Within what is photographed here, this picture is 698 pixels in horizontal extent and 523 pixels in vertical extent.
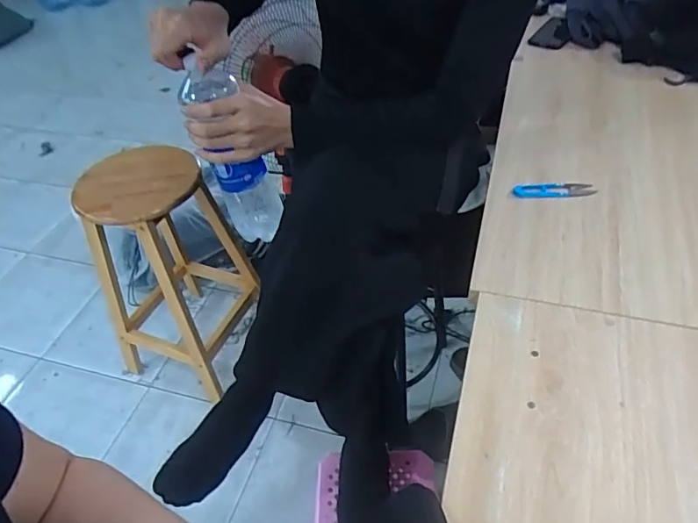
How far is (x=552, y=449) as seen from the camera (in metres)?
0.504

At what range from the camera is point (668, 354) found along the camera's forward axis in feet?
1.850

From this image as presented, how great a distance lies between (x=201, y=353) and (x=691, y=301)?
1044mm

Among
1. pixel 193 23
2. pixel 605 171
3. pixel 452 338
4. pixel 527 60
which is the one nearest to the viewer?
pixel 193 23

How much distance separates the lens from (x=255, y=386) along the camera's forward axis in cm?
80.8

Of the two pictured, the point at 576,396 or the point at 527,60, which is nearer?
the point at 576,396

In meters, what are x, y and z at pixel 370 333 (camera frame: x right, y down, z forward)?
(0.028, 0.096, 0.691)

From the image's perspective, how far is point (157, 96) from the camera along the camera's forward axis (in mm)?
2565

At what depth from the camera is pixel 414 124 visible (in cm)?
99.3

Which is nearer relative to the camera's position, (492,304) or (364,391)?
(492,304)

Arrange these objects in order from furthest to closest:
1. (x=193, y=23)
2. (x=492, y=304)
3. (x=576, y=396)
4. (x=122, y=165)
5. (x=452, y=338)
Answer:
(x=452, y=338) → (x=122, y=165) → (x=193, y=23) → (x=492, y=304) → (x=576, y=396)

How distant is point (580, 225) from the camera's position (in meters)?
0.714

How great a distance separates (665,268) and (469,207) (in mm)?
655

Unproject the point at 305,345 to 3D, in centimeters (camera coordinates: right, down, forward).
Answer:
(-6.9, 13.2, 81.6)

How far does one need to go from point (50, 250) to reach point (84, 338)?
450mm

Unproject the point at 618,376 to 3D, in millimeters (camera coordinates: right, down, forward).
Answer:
(286, 122, 548)

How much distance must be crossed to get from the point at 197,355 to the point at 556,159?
93.8 cm

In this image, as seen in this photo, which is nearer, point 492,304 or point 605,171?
point 492,304

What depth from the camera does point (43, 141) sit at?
226.8cm

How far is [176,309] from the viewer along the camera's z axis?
1.226 m

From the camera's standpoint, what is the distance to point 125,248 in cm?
160.2

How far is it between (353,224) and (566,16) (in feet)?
2.574

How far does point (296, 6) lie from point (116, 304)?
82.6cm
